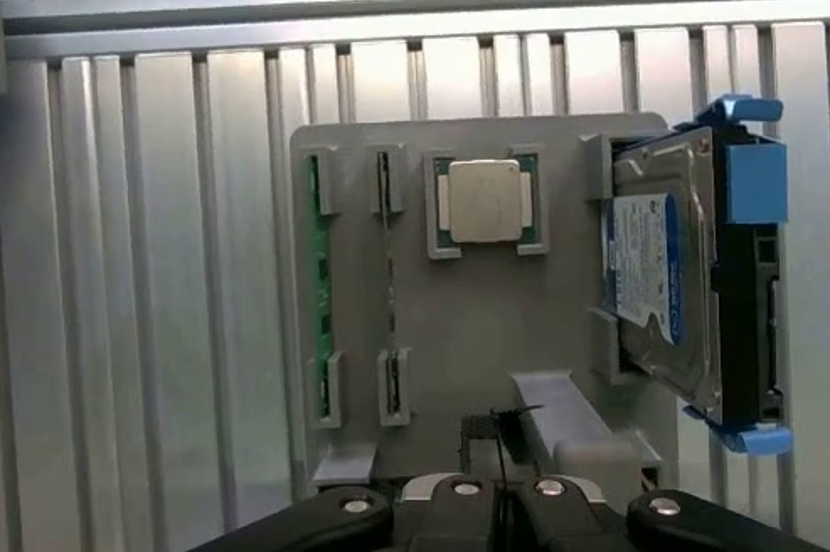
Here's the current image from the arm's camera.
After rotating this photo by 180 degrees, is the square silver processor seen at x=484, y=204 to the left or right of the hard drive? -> Right.
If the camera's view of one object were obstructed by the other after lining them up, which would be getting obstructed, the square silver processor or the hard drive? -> The square silver processor.
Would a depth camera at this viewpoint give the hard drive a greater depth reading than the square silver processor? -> No.
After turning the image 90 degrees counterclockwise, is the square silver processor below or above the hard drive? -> Below.
